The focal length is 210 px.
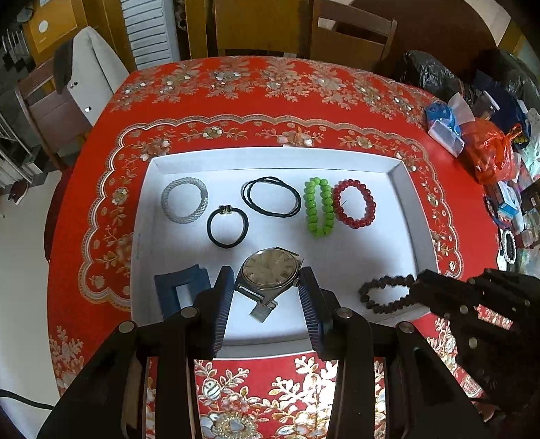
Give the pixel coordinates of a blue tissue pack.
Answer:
(445,126)

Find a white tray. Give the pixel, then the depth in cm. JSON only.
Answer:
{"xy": [402, 217], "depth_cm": 25.9}

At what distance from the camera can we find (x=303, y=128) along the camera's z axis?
0.994 feet

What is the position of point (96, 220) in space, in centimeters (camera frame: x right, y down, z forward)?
(-22.6, 0.0, 21.2)

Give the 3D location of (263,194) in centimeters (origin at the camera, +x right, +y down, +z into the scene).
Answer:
(-0.7, -2.9, 24.5)

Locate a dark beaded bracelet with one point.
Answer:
[386,295]

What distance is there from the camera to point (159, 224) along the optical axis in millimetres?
218

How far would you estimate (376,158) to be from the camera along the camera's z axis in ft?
0.85

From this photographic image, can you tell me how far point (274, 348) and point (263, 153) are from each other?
8.15 inches

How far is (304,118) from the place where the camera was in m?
0.31

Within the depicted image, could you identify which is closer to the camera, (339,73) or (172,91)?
(172,91)

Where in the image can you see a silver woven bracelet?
(185, 200)

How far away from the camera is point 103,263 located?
0.634ft

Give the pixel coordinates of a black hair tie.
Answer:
(227,226)

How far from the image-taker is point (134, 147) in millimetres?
261

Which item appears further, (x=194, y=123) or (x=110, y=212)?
(x=194, y=123)

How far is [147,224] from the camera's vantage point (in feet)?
0.66

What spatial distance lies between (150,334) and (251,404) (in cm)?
17.3

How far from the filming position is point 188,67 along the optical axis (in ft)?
1.19

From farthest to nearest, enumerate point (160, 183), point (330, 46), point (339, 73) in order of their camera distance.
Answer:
point (330, 46)
point (339, 73)
point (160, 183)

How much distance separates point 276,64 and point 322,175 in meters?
0.32

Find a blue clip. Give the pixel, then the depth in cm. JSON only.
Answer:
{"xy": [179, 291], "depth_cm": 19.1}

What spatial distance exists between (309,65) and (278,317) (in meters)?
0.52
